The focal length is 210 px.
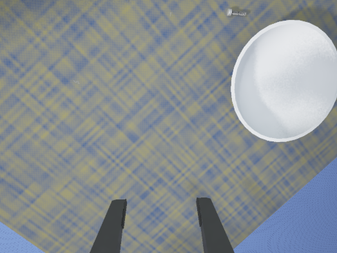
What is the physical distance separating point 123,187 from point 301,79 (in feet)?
0.661

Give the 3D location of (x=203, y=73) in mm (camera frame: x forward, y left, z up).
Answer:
(194, -33, 48)

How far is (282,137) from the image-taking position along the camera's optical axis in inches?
7.68

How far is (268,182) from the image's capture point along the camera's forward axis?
0.743 ft

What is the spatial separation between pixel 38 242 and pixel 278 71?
28.2 centimetres

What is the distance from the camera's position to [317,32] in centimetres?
17.8

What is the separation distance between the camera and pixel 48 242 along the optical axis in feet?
0.680

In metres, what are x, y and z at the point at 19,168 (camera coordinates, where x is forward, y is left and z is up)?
(0.190, 0.133, -0.038)

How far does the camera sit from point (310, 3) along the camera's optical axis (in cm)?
19.4

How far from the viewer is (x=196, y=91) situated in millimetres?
196

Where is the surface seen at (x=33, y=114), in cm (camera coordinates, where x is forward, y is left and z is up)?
(18.2, 11.6, 1.1)

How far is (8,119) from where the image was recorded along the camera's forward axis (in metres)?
0.180

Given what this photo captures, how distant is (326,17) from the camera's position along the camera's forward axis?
0.198 metres

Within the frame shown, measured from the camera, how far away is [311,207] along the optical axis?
1087mm

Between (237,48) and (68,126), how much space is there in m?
0.169
